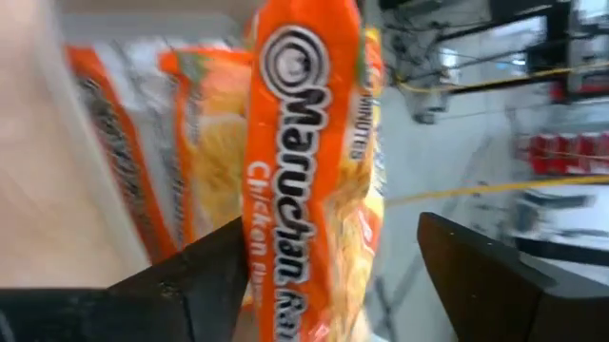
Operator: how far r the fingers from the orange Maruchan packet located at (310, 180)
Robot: 3.4 cm.
